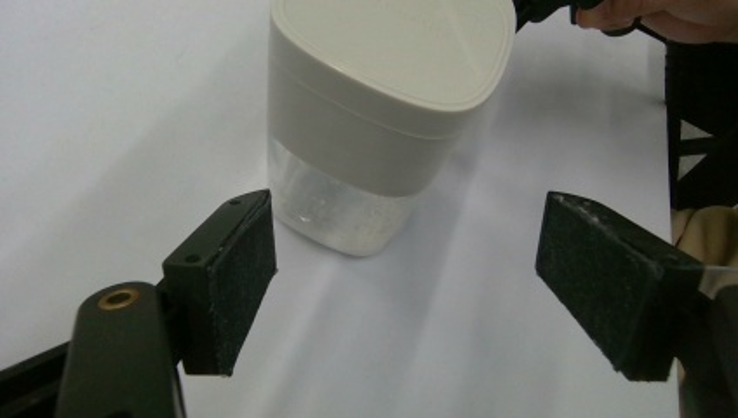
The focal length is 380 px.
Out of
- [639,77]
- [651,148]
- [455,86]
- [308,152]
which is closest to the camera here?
[455,86]

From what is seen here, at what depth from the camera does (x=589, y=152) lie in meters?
0.277

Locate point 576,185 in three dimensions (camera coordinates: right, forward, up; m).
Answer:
(0.144, 0.258, 0.016)

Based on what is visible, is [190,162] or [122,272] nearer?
[122,272]

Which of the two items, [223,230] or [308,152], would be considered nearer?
[223,230]

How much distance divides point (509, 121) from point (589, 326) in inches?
8.39

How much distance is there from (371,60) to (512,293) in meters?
0.151

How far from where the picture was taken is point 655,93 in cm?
33.9

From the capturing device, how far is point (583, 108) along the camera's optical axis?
0.301 meters

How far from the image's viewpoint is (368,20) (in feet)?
0.398

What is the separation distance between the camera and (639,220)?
0.255 meters

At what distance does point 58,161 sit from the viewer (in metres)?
0.187

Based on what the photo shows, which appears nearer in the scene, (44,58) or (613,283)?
(613,283)

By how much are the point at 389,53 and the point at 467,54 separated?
0.091 ft

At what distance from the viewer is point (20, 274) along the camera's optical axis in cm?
15.9

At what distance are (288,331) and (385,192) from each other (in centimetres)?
7.9

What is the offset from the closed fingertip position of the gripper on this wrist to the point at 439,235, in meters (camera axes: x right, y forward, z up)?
(0.030, 0.101, -0.009)

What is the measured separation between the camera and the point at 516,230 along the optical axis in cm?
22.7

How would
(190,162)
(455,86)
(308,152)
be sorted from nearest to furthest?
(455,86), (308,152), (190,162)

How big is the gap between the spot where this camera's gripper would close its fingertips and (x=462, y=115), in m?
0.041

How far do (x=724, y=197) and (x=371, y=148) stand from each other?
495 mm

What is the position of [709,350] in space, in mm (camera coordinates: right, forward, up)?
(57, 63, -24)

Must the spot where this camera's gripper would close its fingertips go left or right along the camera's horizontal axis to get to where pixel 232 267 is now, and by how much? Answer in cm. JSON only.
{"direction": "left", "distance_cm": 3.8}

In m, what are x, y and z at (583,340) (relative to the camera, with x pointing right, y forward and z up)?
(0.116, 0.201, -0.071)

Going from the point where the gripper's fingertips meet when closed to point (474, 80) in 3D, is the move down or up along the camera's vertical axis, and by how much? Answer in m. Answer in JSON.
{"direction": "up", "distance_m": 0.047}

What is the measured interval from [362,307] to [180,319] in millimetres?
123

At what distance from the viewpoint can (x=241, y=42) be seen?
0.255 metres
